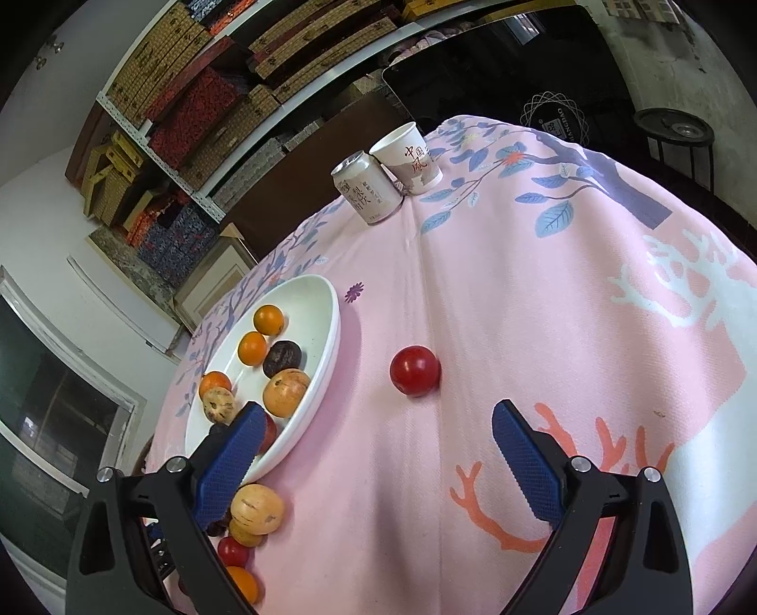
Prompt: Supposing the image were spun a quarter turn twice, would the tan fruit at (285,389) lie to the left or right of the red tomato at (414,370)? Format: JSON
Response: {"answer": "right"}

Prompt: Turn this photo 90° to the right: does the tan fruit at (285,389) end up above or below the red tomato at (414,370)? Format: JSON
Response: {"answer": "above"}

